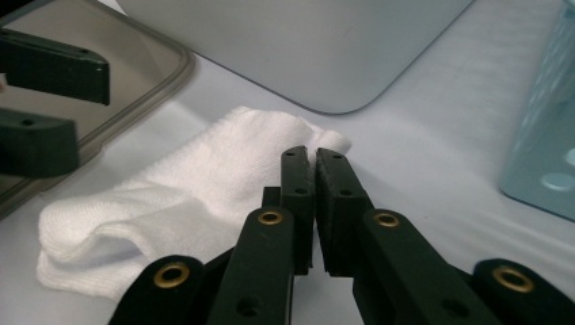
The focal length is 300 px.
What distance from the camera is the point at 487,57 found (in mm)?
181

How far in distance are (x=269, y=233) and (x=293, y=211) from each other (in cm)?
1.2

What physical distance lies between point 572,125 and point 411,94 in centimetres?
9.1

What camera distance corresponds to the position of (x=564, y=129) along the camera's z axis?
0.09m

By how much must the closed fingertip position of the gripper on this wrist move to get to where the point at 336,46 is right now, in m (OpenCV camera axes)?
(0.013, -0.058, 0.017)

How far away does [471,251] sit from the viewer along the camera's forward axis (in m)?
0.12

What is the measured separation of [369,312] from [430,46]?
0.19 metres

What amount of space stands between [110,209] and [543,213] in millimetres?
174

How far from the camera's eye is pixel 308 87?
15.9cm

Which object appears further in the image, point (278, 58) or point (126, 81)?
point (126, 81)

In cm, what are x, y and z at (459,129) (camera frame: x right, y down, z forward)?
(9.0, -1.7, 15.4)

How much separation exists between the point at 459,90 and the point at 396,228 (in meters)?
0.14

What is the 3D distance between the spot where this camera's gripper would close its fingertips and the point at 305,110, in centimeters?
7.8

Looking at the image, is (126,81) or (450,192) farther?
(126,81)

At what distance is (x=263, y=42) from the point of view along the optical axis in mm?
155

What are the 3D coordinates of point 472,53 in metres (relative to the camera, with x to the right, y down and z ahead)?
(0.118, -0.069, 0.186)

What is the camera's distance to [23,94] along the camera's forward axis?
0.24m

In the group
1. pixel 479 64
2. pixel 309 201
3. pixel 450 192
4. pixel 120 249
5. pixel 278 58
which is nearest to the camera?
pixel 309 201

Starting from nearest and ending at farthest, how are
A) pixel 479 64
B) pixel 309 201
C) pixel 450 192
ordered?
pixel 309 201, pixel 450 192, pixel 479 64

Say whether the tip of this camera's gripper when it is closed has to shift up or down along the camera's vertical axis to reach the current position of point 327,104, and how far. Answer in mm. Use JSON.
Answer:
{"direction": "up", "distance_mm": 38}

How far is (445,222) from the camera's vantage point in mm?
127

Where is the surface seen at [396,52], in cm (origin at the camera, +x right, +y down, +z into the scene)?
(5.8, -5.9, 15.5)

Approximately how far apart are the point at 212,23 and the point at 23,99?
180mm

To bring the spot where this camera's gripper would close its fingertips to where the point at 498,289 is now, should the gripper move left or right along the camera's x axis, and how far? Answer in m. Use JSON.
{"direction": "right", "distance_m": 0.028}

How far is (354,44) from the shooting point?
5.12 inches

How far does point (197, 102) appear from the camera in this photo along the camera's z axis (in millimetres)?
205

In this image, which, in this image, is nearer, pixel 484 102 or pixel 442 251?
pixel 442 251
